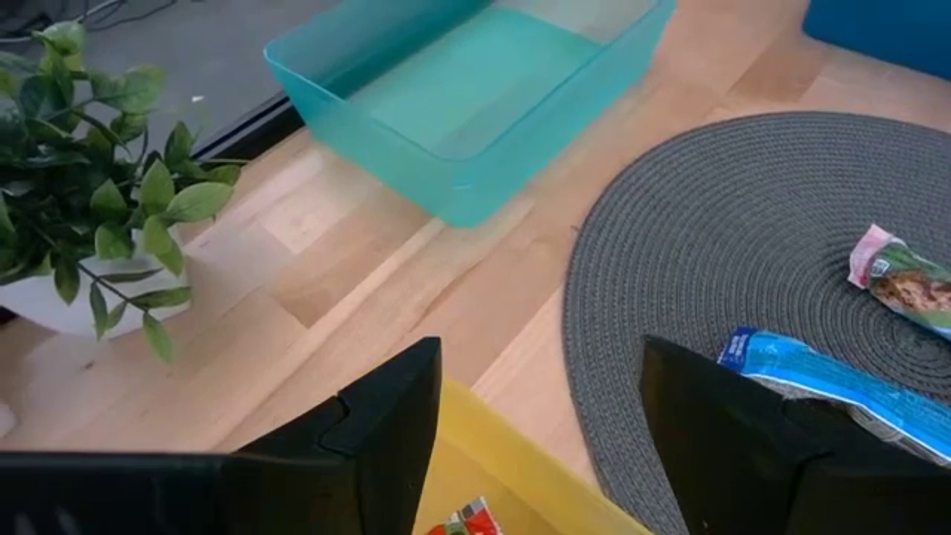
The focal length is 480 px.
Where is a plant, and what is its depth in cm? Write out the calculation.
Pixel: (86, 192)
Endpoints: (55, 287), (137, 67)
Size in the image = sqrt((137 - 55)^2 + (287 - 67)^2) = 235 px
True size: about 11.6 cm
Depth = focal length * true size / size in the image = 480 * 11.6 / 235 = 23.7 cm
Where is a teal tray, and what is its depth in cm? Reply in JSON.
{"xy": [448, 89], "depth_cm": 39.2}
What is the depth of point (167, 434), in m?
0.242
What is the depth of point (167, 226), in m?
0.212
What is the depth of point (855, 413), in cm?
21.0
